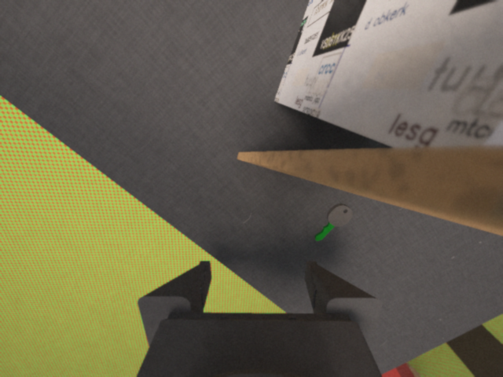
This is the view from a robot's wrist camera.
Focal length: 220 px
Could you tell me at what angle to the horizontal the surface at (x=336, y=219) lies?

0 deg

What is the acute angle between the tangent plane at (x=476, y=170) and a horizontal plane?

90 deg

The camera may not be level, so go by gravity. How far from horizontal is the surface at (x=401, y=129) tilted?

90 deg

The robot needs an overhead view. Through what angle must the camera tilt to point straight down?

26 deg

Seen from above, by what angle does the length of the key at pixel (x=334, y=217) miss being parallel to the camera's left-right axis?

54 deg

